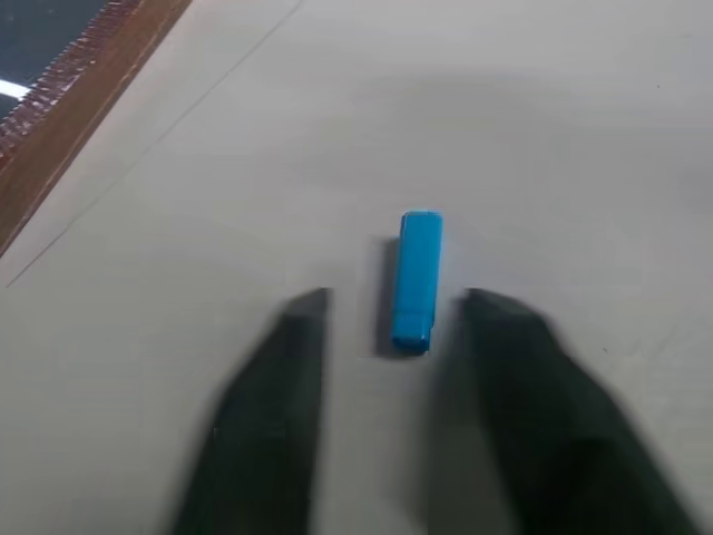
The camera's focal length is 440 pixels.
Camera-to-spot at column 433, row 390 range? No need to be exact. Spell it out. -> Nine centimetres.
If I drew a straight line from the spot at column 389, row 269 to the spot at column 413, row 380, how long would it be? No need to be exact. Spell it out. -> Three centimetres.
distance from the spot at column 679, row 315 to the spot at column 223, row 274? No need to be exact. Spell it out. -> Ten centimetres.
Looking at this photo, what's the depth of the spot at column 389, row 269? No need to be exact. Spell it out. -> Eleven centimetres.
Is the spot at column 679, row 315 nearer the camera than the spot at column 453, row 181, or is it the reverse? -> The spot at column 679, row 315.
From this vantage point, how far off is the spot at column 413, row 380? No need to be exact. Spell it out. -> Nine centimetres.
